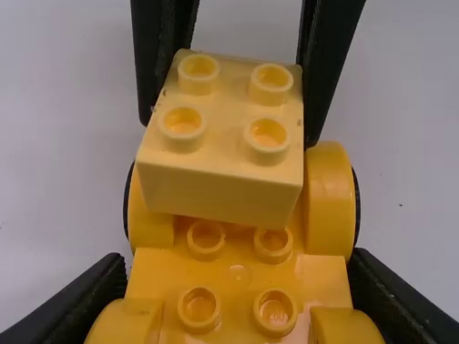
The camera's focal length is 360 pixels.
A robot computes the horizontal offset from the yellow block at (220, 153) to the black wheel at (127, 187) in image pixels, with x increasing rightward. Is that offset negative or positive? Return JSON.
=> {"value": "negative"}
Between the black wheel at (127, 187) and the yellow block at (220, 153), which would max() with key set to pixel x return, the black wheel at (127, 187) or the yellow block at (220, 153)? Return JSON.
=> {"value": "the yellow block"}
